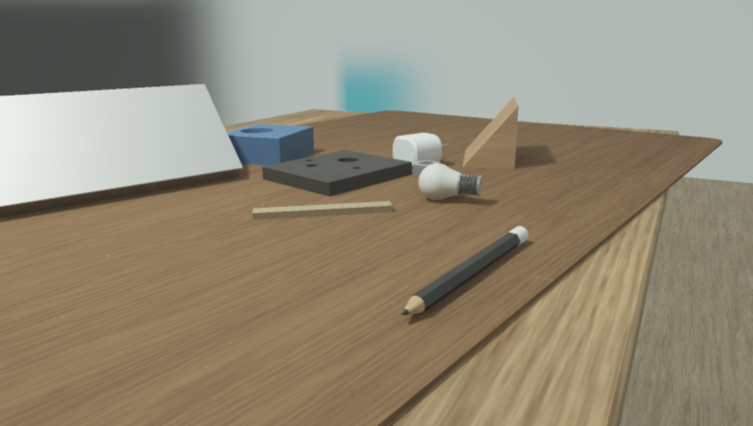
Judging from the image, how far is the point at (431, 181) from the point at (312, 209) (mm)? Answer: roughly 80 millimeters
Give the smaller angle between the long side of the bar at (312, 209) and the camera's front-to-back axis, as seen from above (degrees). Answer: roughly 81 deg
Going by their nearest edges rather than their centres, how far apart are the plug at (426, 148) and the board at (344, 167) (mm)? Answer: roughly 9 millimeters
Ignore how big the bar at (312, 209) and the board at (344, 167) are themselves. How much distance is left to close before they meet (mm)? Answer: roughly 34 millimeters
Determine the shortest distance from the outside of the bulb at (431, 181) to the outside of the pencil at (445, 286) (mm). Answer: roughly 65 millimeters
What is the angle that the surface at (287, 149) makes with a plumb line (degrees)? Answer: roughly 0 deg
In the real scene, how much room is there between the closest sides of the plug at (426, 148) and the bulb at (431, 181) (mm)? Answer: roughly 73 millimeters
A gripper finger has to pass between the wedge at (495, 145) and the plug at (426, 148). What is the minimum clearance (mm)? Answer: roughly 16 millimeters
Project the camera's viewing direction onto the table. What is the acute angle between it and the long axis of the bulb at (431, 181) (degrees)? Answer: roughly 67 deg
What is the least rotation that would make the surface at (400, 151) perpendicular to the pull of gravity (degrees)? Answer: roughly 90 deg
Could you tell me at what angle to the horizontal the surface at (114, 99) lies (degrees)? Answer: roughly 46 deg
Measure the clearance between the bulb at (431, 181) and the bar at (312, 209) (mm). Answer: roughly 25 millimeters
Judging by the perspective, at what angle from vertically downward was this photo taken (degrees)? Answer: roughly 73 deg
